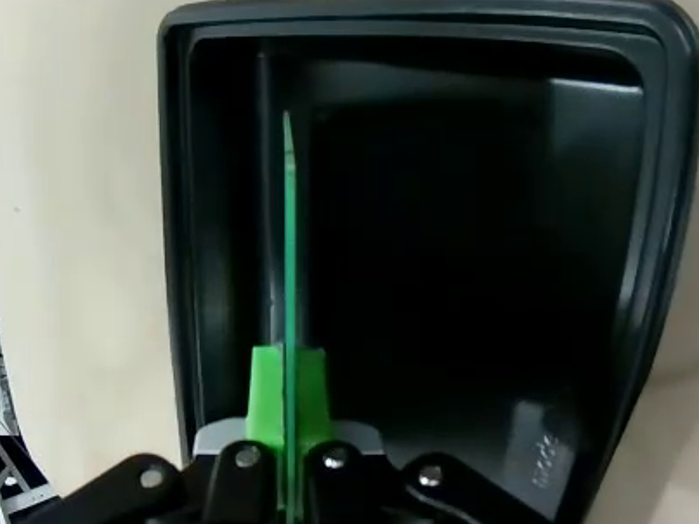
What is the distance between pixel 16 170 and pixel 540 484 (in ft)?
1.19

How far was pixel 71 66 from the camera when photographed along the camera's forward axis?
27.3 cm

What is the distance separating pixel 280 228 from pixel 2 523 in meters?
1.74

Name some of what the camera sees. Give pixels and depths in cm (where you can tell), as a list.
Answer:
- BCB [290,217]
- tray [191,217]: 17.8 cm

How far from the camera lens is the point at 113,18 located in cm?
23.6

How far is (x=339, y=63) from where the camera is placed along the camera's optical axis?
0.16 metres

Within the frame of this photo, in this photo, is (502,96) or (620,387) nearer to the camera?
(620,387)

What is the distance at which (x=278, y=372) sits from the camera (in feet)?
0.49

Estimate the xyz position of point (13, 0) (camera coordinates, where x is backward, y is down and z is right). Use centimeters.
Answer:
(-31.7, -16.0, -20.5)

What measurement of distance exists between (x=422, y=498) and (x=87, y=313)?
26.9 centimetres

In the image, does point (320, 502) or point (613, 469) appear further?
point (613, 469)

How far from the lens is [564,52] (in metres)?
0.10

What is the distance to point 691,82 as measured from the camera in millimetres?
79

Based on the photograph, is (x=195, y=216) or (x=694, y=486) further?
(x=195, y=216)

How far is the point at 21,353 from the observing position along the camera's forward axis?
0.45m

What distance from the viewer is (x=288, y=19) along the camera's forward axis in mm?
132

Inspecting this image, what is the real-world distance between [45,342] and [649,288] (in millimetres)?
402

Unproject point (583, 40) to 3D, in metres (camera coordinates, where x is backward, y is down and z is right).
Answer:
(-0.092, -0.035, 0.039)
